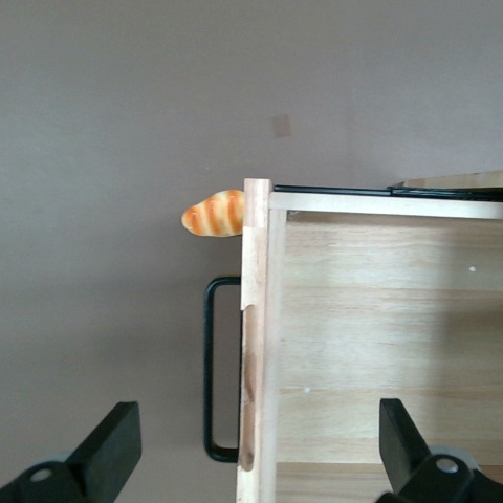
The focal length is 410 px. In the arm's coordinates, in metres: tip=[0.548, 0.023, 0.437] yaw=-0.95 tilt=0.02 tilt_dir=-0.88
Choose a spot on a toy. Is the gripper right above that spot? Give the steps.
Toy: at (216, 213)
Spot straight below the gripper: (265, 302)
Gap right in the image ≈ -0.072 m
Gap up in the image ≈ 0.048 m
Image right, in the arm's axes = (cos(yaw), sin(yaw)) = (cos(-0.95), sin(-0.95)) = (0.582, -0.813)
Image up, in the arm's axes = (-sin(yaw), cos(yaw)) = (0.813, 0.582)
Move = gap right * image right + gap up * image up = -0.072 * (0.582, -0.813) + 0.048 * (0.813, 0.582) = (-0.003, 0.086) m
Target = tip + move = (0.548, 0.023) + (-0.003, 0.086) = (0.545, 0.109) m
Length of the move = sqrt((-0.003)^2 + 0.086^2) = 0.086 m
Lined up (within 0.02 m)? 0.086 >= 0.02, so no
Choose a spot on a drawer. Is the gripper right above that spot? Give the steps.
Drawer: at (399, 315)
Spot straight below the gripper: (265, 302)
Gap right in the image ≈ 0.128 m
Gap up in the image ≈ -0.044 m
Image right, in the arm's axes = (cos(yaw), sin(yaw)) = (cos(-0.95), sin(-0.95)) = (0.582, -0.813)
Image up, in the arm's axes = (-sin(yaw), cos(yaw)) = (0.813, 0.582)
Move = gap right * image right + gap up * image up = 0.128 * (0.582, -0.813) + (-0.044) * (0.813, 0.582) = (0.039, -0.130) m
Target = tip + move = (0.548, 0.023) + (0.039, -0.130) = (0.587, -0.107) m
Length of the move = sqrt(0.039^2 + (-0.130)^2) = 0.136 m
Lined up (within 0.02 m)? 0.136 >= 0.02, so no
